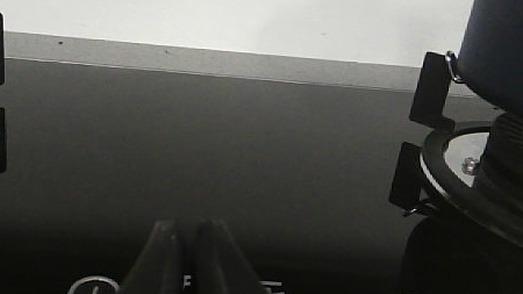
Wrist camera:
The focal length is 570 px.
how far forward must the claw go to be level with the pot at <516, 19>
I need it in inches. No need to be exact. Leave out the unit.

7

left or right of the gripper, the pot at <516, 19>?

right

